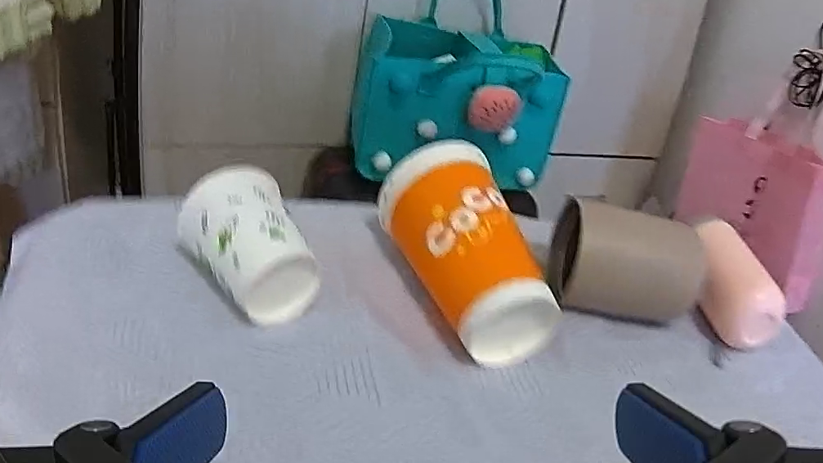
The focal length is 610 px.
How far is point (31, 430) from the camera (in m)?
0.246
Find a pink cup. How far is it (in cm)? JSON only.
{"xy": [739, 285], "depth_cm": 40.4}
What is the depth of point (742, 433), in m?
0.090
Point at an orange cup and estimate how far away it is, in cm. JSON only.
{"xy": [469, 257], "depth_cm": 35.4}
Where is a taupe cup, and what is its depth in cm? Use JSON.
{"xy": [628, 265], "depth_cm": 39.0}
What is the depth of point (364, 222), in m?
0.470
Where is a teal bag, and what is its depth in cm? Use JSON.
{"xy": [457, 101], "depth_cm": 82.4}
